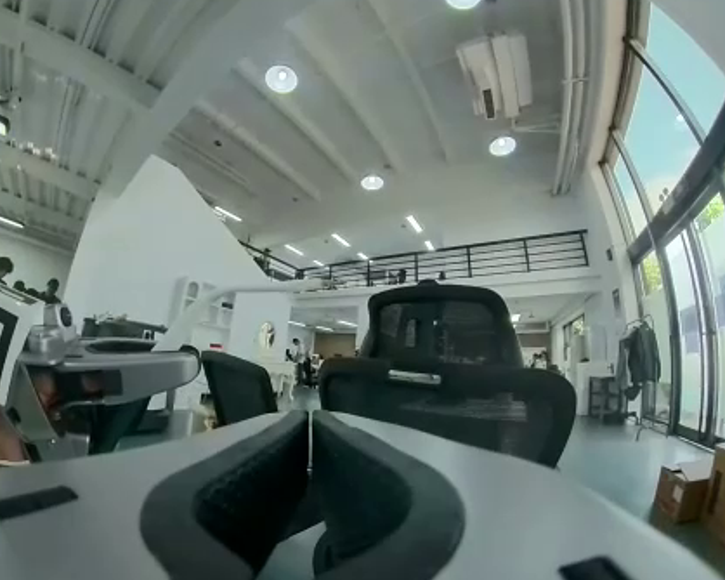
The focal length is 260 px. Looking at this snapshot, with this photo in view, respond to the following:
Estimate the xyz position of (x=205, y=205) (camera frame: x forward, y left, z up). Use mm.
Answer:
(3681, 2548, 1407)

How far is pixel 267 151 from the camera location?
493.6 cm

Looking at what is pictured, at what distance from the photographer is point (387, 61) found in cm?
358.6

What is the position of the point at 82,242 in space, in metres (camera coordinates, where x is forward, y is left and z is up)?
(1.692, 2.780, 0.477)

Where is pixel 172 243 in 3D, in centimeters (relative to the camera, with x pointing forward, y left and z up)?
(300.8, 262.3, 64.5)

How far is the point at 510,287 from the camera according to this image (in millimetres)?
5128

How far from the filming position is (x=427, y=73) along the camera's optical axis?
3752 millimetres

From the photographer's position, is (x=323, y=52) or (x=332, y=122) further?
(x=332, y=122)

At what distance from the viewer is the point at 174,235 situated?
3027 millimetres

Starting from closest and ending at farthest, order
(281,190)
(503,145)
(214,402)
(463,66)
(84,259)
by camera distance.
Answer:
1. (214,402)
2. (84,259)
3. (463,66)
4. (503,145)
5. (281,190)

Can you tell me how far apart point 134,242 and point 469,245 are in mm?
5954

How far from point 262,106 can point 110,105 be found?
3498mm

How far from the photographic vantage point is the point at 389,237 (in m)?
6.428

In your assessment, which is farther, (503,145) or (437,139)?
(437,139)

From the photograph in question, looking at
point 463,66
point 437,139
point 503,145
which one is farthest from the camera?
point 437,139

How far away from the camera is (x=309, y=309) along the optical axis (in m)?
6.148

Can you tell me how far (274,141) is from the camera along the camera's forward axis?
4.914 meters

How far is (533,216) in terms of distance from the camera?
510.5cm

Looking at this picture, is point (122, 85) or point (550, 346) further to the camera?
point (550, 346)

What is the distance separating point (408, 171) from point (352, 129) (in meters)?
1.866

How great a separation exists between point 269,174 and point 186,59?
5.098 m

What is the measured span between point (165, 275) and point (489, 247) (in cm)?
594.2

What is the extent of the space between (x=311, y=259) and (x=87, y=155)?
558.6cm
